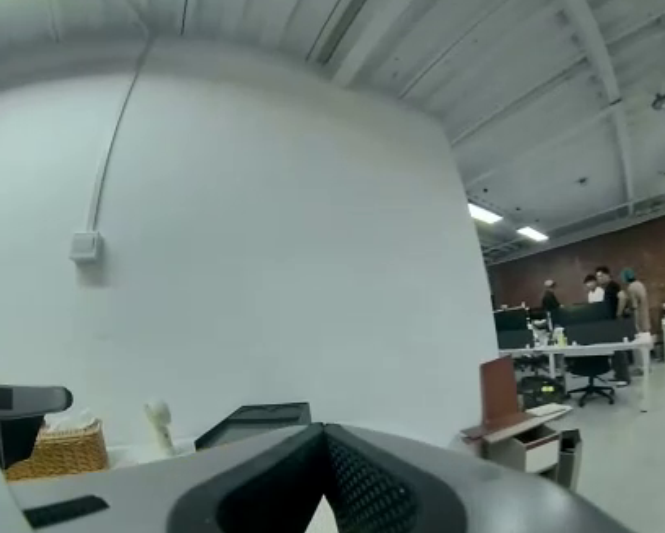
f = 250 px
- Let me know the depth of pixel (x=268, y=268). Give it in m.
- 0.847 m
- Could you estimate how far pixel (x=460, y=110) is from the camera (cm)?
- 185.8 cm
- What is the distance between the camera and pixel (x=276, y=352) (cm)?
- 76.1 cm
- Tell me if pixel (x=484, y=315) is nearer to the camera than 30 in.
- no
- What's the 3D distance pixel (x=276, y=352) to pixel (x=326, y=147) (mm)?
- 979 mm
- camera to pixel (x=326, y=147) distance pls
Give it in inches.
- 46.7 in
